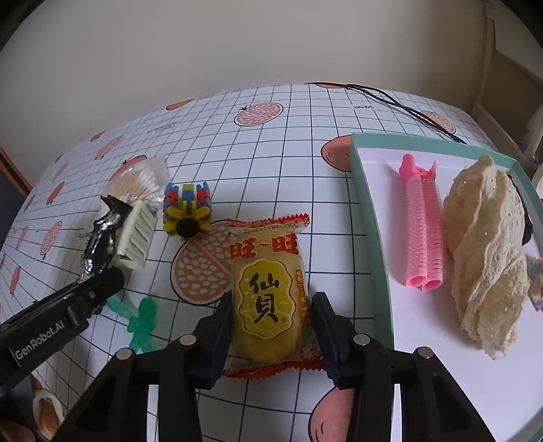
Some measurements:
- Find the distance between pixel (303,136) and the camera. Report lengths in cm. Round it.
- around 23 cm
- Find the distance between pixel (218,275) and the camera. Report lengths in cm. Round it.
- around 15 cm
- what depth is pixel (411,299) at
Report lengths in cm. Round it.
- around 11 cm
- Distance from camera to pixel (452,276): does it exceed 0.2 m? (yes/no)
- no
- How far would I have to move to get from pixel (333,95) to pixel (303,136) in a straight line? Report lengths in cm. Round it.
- around 13 cm
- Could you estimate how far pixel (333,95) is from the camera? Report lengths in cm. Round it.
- around 29 cm
